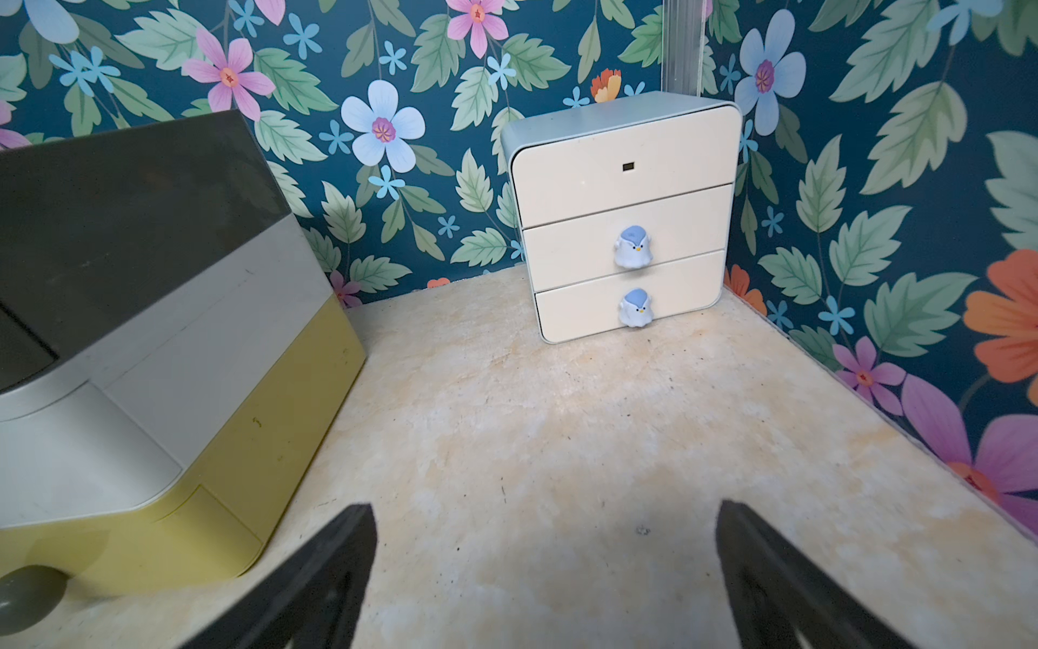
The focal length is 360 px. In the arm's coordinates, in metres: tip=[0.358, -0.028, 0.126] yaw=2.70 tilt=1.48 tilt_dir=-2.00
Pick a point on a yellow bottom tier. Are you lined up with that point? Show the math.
Yellow bottom tier: pixel (196, 537)
Spot straight below the gripper: below the image
Error right in the image ≈ -0.211 m
Error up in the image ≈ 0.058 m
Image right, in the arm's axes = (cos(yaw), sin(yaw)) = (cos(2.70), sin(2.70)) = (-0.904, 0.427)
Image up, in the arm's axes = (-sin(yaw), cos(yaw)) = (-0.427, -0.904)
Move = error right × image right + error up × image up = -0.211 × (-0.904, 0.427) + 0.058 × (-0.427, -0.904) = (0.166, -0.143) m
Target = tip + move = (0.358, -0.028) + (0.166, -0.143) = (0.524, -0.171) m
Distance to move = √(0.166² + (-0.143)²) = 0.219 m
Lined up (within 0.02 m)? 0.219 ≥ 0.02, so no
